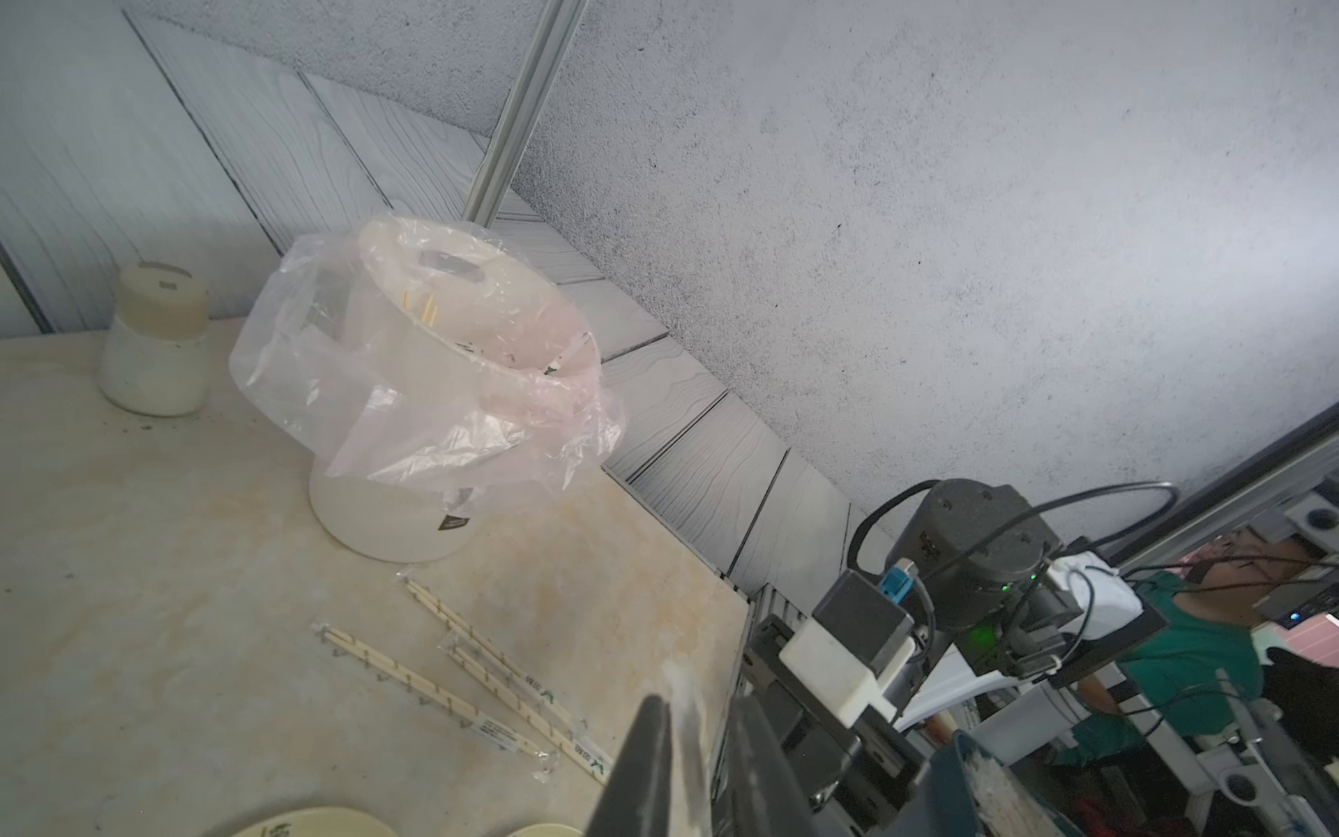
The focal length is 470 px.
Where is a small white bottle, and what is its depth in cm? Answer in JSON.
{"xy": [155, 353], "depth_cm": 36.7}
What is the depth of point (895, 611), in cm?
17.8
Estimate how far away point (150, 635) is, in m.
0.311
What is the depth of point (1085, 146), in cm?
51.5
